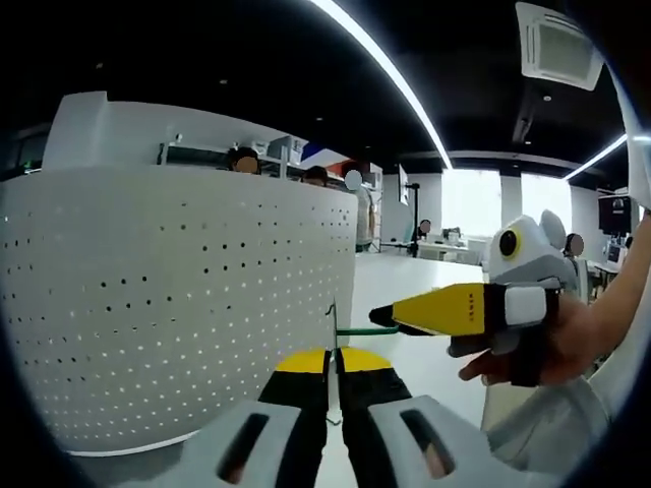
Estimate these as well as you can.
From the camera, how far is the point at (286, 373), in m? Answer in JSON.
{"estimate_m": 0.08}
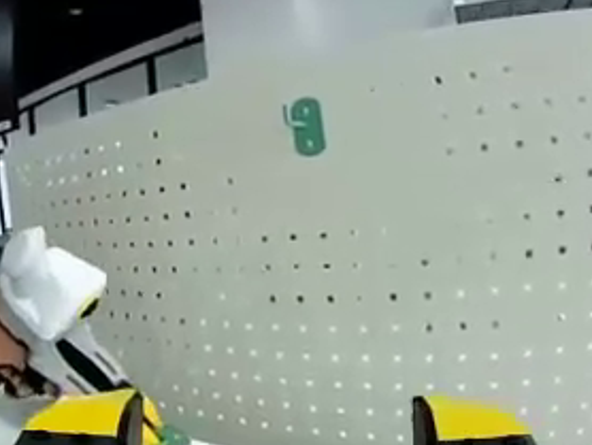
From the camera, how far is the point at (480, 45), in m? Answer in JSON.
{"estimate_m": 0.28}
